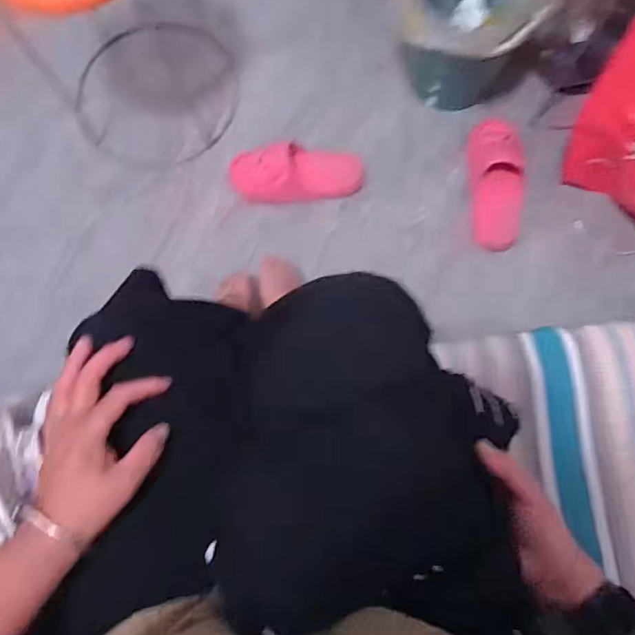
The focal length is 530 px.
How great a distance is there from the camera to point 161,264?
1056 millimetres

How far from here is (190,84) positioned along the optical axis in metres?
1.105

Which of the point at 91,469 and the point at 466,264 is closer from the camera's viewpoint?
the point at 91,469

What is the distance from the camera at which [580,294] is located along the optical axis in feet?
3.317

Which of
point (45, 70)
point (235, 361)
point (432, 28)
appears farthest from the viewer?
point (45, 70)

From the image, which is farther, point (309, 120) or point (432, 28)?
point (309, 120)

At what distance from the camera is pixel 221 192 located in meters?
1.071

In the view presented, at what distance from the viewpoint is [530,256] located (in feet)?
3.340

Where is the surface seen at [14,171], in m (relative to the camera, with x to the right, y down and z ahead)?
(-0.660, -0.318, 1.148)

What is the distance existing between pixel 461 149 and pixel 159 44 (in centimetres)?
66.2

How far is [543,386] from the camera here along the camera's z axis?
0.508m

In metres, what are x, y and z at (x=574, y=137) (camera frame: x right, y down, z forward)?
(0.498, -0.348, 1.005)

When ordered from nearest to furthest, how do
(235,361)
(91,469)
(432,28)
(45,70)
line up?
(91,469)
(235,361)
(432,28)
(45,70)

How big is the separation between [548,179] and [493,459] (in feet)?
3.078

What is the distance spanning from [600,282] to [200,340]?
2.762 feet

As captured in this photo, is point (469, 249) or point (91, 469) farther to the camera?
point (469, 249)

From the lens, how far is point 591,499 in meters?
0.500

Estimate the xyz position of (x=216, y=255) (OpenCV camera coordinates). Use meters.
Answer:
(-0.200, -0.122, 1.040)

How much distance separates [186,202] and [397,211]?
437 mm

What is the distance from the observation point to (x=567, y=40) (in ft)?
3.402

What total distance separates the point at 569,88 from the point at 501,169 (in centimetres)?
23.1

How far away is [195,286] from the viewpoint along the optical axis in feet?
3.409

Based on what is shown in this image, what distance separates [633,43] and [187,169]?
84.5 centimetres
